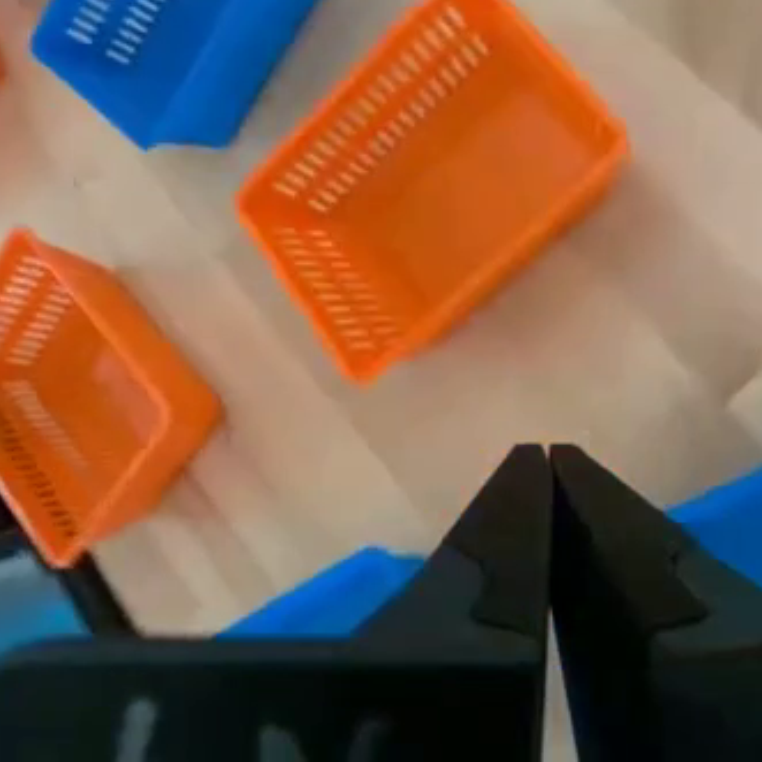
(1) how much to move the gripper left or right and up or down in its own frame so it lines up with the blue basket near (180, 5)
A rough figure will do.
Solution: It's 19 cm to the left and 9 cm up.
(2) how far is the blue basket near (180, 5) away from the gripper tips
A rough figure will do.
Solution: The gap is 43 cm.
